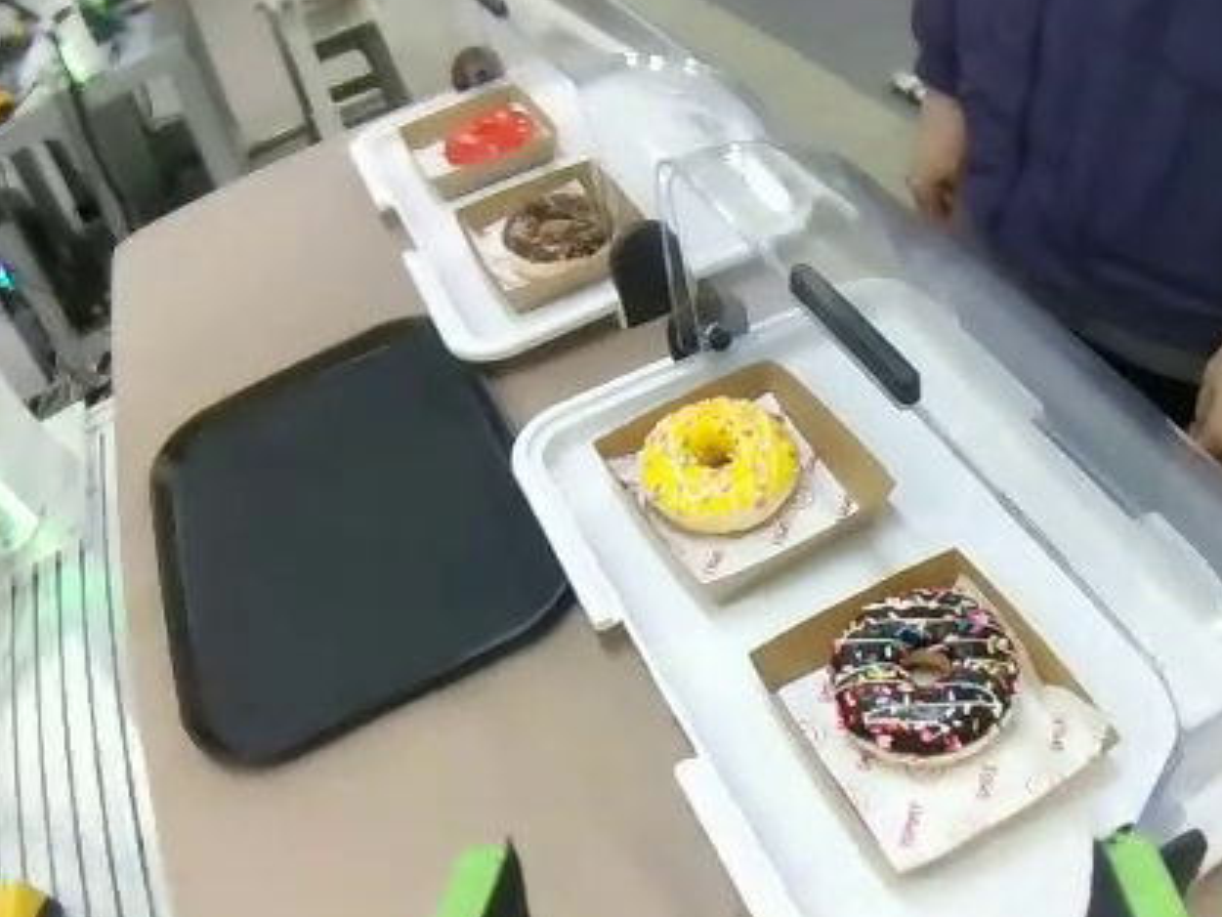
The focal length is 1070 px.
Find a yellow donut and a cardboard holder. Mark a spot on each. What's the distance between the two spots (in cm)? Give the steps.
Yellow donut: at (722, 455), depth: about 63.7 cm
Cardboard holder: at (839, 449), depth: about 62.0 cm
Offset in the image plane: about 6.9 cm
Depth offset = 63.7 - 62.0 = 1.7 cm
Distance = sqrt(offset in the image plane^2 + depth offset^2) = sqrt(6.9^2 + 1.7^2) = 7.1 cm
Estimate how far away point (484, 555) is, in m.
0.655
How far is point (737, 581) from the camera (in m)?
0.575
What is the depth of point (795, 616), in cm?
56.7
